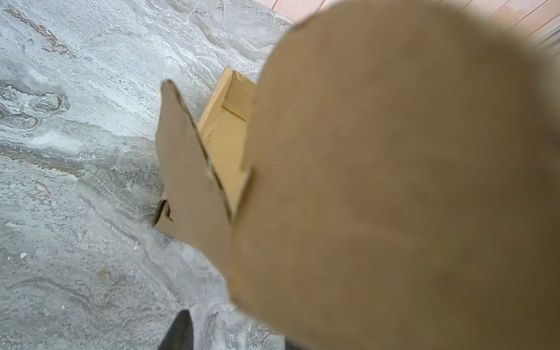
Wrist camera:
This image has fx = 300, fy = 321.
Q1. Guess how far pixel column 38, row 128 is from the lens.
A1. About 211 mm from the camera.

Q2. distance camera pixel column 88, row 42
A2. Somewhere near 268 mm.

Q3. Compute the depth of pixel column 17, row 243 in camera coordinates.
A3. Estimated at 178 mm.

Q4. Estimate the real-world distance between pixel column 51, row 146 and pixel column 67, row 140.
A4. Straight line: 13 mm.

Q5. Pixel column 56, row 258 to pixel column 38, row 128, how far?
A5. approx 100 mm

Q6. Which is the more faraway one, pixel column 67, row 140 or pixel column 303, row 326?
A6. That would be pixel column 67, row 140.

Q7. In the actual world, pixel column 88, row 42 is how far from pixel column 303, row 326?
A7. Best guess: 324 mm.

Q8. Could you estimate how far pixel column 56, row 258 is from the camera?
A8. Somewhere near 187 mm.

